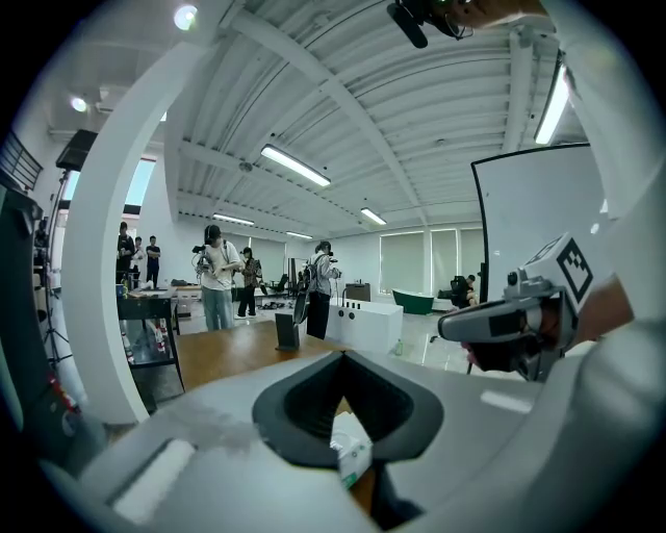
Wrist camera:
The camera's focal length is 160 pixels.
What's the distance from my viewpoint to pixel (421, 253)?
about 13.8 feet
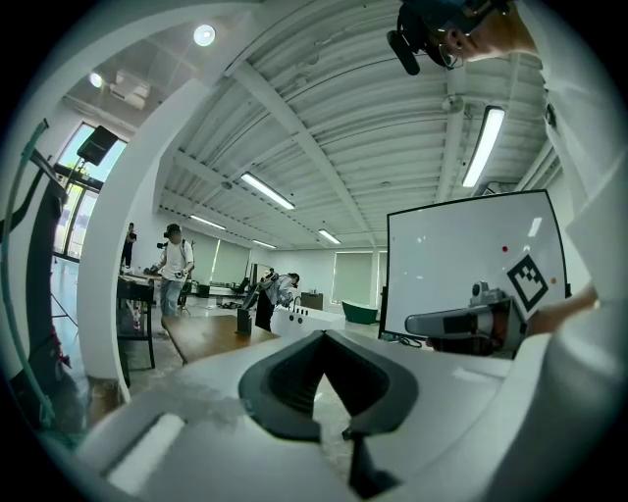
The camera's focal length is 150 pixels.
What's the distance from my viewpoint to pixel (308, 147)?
about 5.2 feet
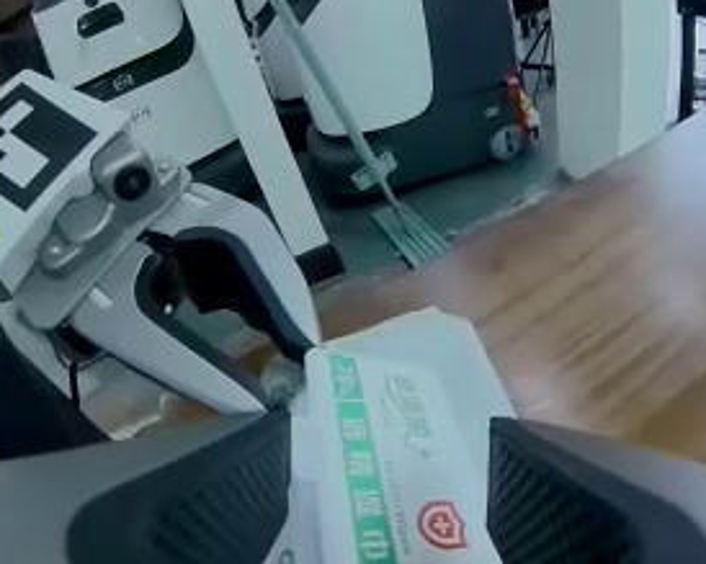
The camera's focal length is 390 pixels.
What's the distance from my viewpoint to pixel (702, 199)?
about 0.8 feet
